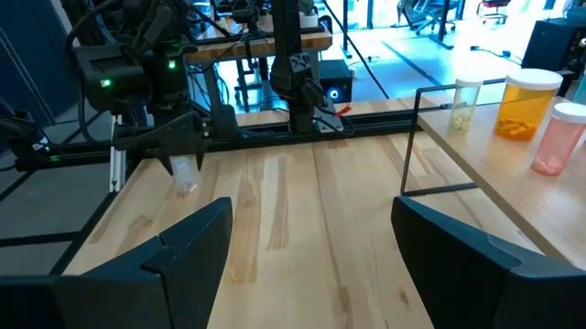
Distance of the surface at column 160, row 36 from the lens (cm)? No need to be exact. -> 37 cm
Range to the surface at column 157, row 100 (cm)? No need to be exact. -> 42 cm
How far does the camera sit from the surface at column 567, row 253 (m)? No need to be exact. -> 0.20 m
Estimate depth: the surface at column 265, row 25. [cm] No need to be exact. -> 161 cm
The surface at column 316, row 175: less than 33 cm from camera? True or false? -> false
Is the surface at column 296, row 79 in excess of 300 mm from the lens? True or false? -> true
